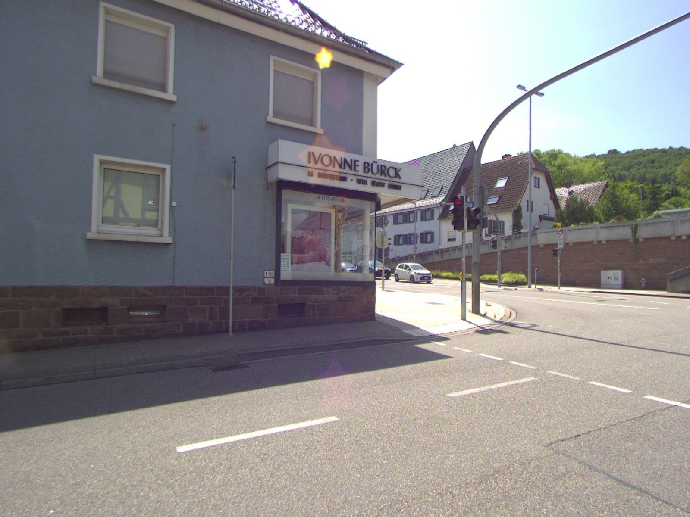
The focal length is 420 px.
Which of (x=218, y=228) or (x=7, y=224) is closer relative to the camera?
(x=7, y=224)

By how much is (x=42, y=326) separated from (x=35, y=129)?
320 cm

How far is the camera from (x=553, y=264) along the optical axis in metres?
36.0

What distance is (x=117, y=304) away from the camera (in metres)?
7.78

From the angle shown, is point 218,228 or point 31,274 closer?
point 31,274

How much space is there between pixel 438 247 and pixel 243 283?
39837 mm

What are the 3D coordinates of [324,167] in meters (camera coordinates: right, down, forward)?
(-0.47, -1.95, 9.45)

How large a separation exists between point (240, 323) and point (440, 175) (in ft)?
166

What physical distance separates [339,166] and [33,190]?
5789 mm

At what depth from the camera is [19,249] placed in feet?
23.2

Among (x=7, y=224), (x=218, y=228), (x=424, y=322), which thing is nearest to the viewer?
(x=7, y=224)

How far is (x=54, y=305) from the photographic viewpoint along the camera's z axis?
7262 mm

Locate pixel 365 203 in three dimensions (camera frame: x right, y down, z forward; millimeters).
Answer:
(535, -1369, 10951)

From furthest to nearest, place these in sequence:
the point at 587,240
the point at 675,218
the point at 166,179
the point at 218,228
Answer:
the point at 587,240, the point at 675,218, the point at 218,228, the point at 166,179

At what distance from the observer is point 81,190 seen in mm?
7532

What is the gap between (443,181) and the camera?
54.8 metres

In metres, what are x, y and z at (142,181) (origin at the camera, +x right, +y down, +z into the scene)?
(-3.95, -1.45, 8.33)

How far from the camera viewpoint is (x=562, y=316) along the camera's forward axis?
11862 mm

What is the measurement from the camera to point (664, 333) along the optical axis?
355 inches

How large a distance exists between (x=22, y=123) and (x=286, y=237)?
17.5ft

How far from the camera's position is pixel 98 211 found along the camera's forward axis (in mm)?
7842

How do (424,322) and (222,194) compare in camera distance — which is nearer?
(222,194)

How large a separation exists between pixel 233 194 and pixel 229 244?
114cm
